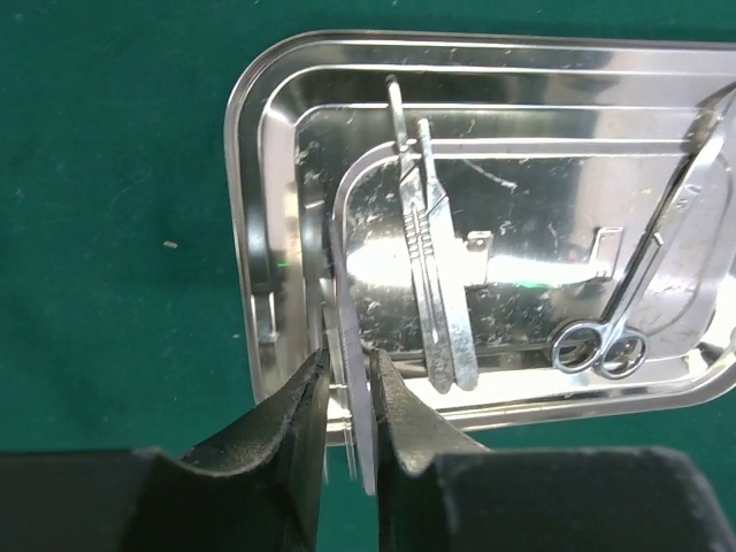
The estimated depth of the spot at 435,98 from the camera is 0.158 m.
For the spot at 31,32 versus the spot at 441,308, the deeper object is the spot at 441,308.
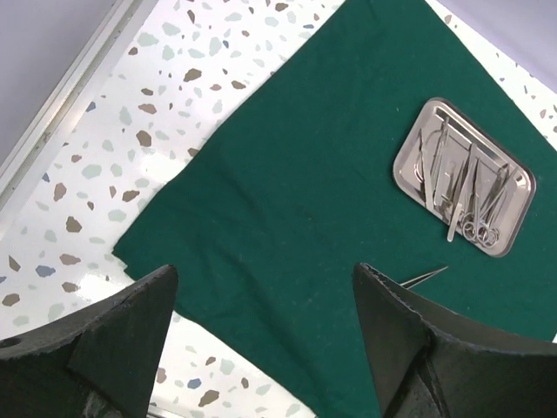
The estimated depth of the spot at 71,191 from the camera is 0.382 m.
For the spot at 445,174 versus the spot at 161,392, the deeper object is the spot at 445,174.
